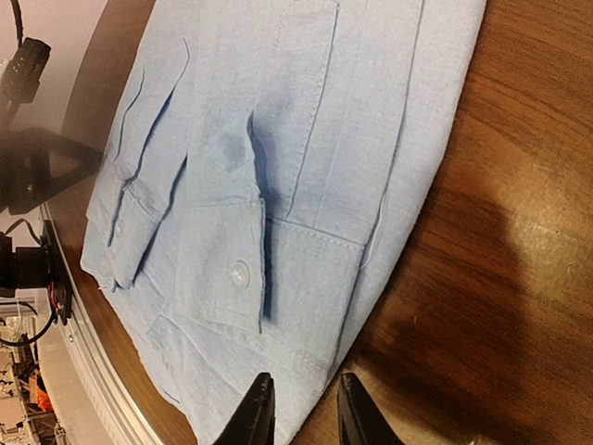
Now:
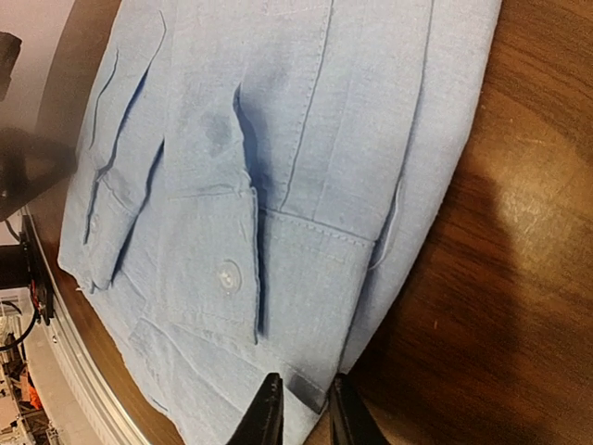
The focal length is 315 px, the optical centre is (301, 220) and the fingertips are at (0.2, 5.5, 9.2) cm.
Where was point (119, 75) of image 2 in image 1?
[145, 94]
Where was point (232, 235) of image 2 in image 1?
[243, 239]
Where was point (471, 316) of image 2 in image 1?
[445, 312]
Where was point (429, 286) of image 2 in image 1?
[408, 285]
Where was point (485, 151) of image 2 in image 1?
[458, 169]
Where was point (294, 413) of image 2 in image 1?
[298, 393]
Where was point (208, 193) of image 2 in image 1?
[223, 203]
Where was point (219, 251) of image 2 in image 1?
[232, 253]
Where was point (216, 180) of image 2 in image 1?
[231, 192]
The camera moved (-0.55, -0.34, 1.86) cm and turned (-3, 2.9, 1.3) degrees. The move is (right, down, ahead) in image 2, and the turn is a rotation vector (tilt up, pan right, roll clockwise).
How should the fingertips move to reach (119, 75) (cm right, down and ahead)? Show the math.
Same point in image 1: (145, 94)
Lens distortion: too large to triangulate
Estimated depth: about 17.0 cm
Right of the camera: about -12.1 cm
Down from the camera: about -9.7 cm
From the fingertips = (right, down, depth) - fingertips = (-12.1, -9.7, 17.0) - (0.2, 5.5, 9.2) = (-12.3, -15.2, 7.8) cm
If I closed now, would that point be between the fingertips? no
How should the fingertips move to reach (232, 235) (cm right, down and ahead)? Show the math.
Same point in image 1: (243, 239)
Lens distortion: too large to triangulate
Estimated depth: about 10.7 cm
Right of the camera = (x - centre x) * depth / focal length = (232 - 301) * 10.7 / 315 = -2.3 cm
Down from the camera = (y - centre y) * depth / focal length = (235 - 220) * 10.7 / 315 = 0.5 cm
From the fingertips = (right, down, depth) - fingertips = (-2.3, 0.5, 10.7) - (0.2, 5.5, 9.2) = (-2.5, -5.0, 1.5) cm
If I closed now, would that point be between the fingertips? no
